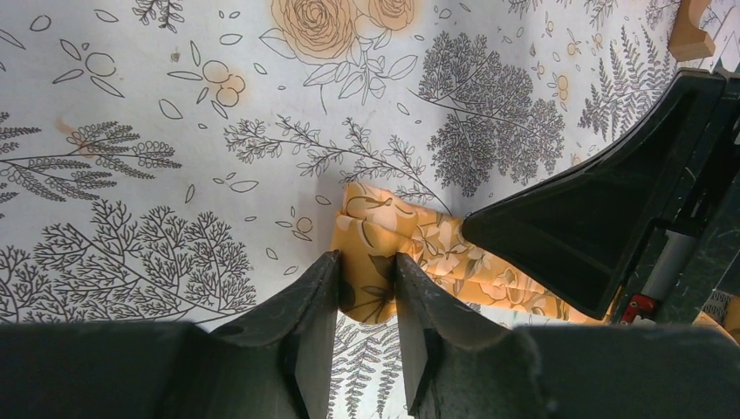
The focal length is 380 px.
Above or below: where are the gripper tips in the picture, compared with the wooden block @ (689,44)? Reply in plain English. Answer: The gripper tips appear below the wooden block @ (689,44) in the picture.
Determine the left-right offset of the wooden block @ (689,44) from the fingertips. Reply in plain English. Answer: Compared with the fingertips, the wooden block @ (689,44) sits off to the side by 0.268 m to the right.
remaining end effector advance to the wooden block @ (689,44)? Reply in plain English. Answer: The gripper's remaining advance to be level with the wooden block @ (689,44) is 0.227 m.
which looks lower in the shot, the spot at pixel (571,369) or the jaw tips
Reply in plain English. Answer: In the shot, the spot at pixel (571,369) appears lower than the jaw tips.
